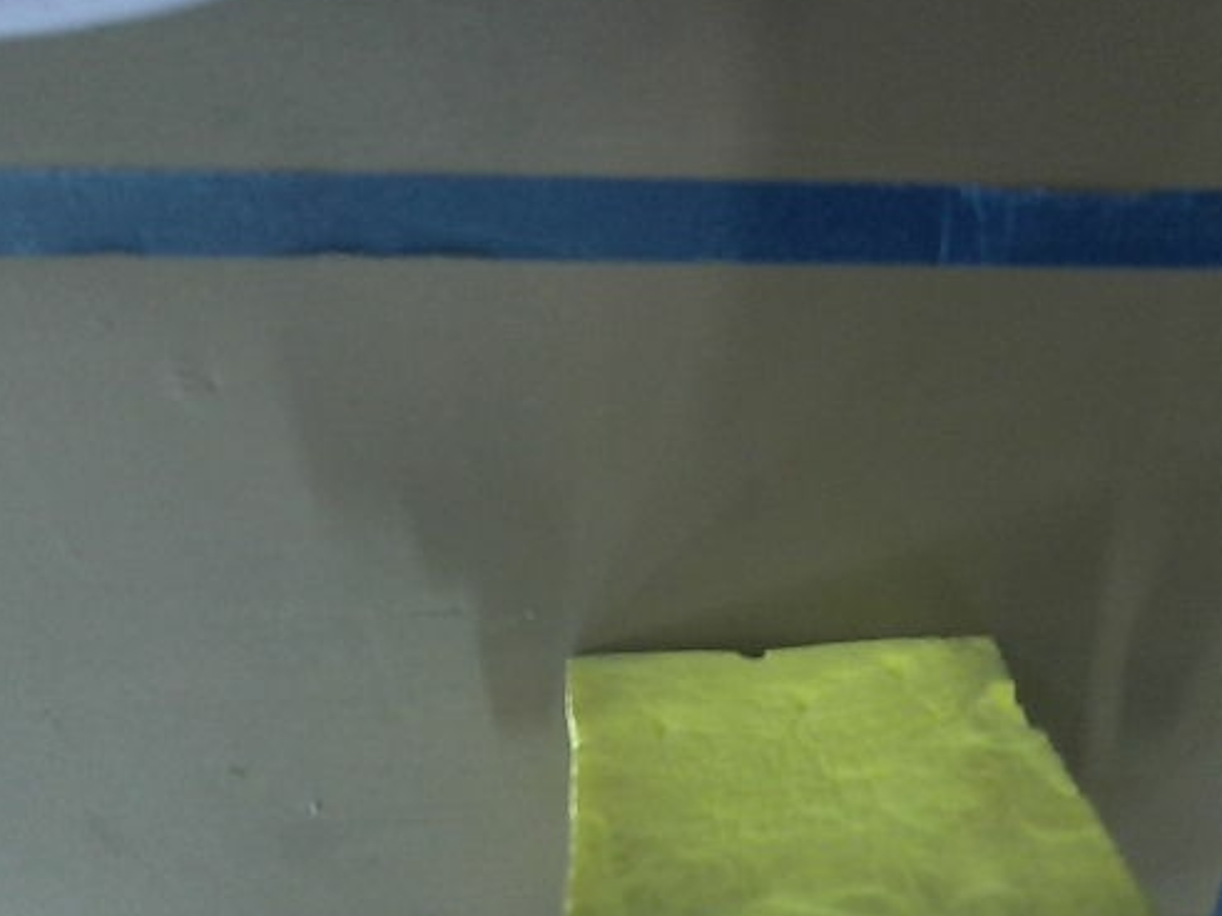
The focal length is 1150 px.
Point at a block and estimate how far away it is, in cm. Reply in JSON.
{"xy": [842, 902], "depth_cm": 12.0}
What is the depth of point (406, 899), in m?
0.181
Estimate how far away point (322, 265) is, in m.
0.136
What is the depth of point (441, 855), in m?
0.177
